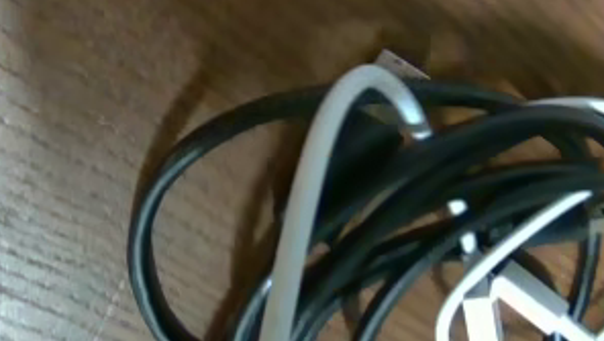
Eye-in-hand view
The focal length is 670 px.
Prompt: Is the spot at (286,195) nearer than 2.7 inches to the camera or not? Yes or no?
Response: No

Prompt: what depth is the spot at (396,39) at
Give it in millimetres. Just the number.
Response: 139

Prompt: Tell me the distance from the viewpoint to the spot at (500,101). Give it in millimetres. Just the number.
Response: 143

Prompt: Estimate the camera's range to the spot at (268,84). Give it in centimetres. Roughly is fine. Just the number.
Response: 13

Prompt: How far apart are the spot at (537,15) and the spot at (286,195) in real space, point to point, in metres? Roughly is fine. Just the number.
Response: 0.07

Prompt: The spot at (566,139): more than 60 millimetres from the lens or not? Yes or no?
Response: Yes

